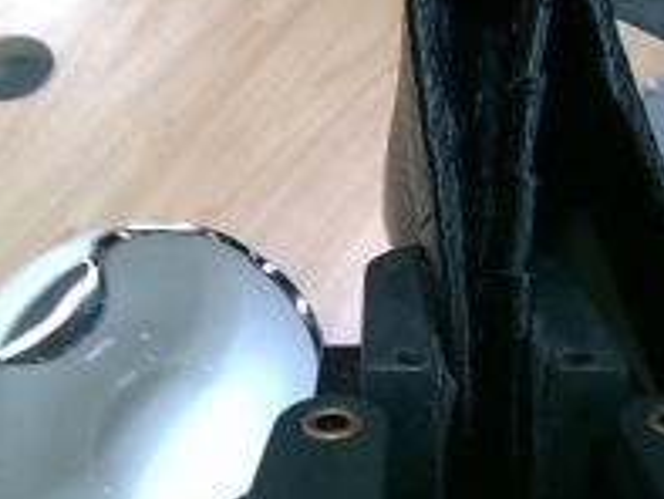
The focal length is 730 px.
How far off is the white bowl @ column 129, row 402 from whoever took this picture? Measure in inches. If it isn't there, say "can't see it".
13
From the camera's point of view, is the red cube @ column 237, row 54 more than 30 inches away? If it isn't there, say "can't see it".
can't see it
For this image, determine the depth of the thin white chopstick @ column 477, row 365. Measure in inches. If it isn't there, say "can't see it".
can't see it
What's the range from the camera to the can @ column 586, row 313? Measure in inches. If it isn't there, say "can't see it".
can't see it
